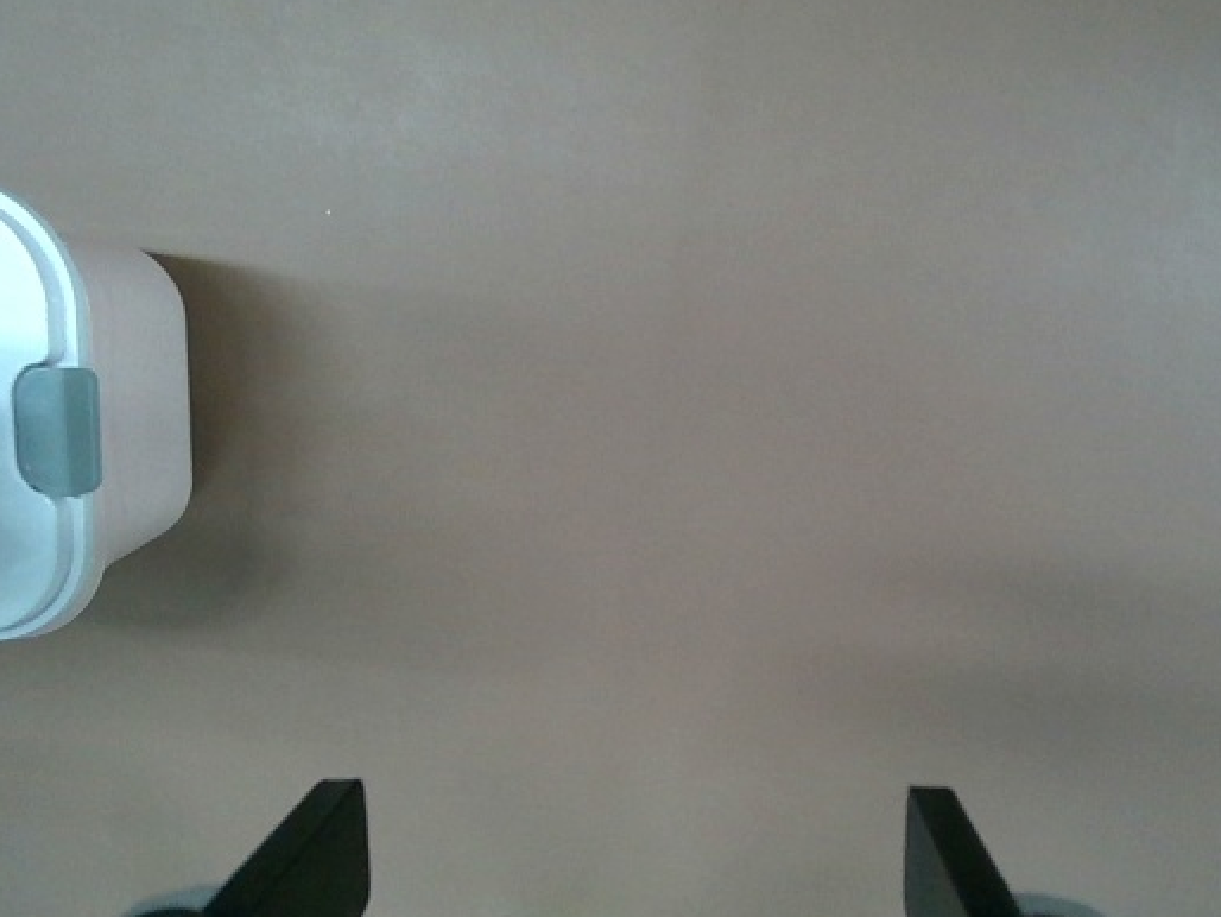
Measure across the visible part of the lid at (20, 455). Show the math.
Real size ≈ 22.2 cm
Endpoints: (20, 205), (20, 635)
Apparent size = 635 - 205 = 430 px
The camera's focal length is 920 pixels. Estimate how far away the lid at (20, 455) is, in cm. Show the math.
Distance = focal length * real size / apparent size = 920 * 22.2 / 430 = 47.5 cm
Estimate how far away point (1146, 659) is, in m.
0.625
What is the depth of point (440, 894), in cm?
68.3
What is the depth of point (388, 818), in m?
0.671
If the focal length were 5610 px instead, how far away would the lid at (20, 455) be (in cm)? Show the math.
Distance = focal length * real size / apparent size = 5610 * 22.2 / 430 = 289.6 cm
